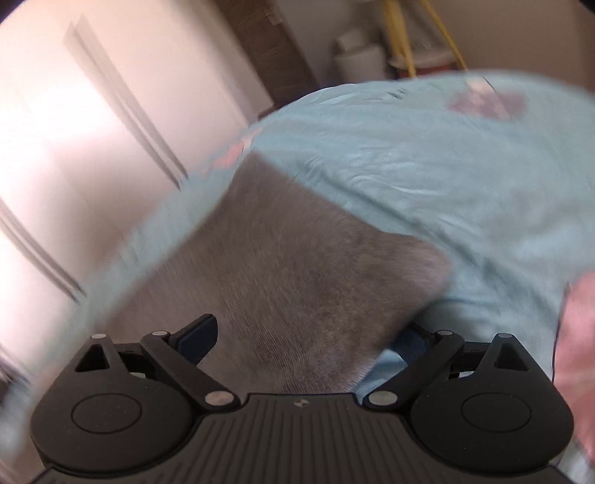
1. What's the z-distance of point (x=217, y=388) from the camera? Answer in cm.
6.1 cm
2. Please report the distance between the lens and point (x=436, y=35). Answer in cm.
100.6 cm
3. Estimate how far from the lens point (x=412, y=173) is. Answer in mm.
214 mm
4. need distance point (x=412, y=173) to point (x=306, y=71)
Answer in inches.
90.4 in
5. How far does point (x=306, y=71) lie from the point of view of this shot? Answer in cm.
197.6 cm
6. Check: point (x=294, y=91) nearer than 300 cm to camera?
yes
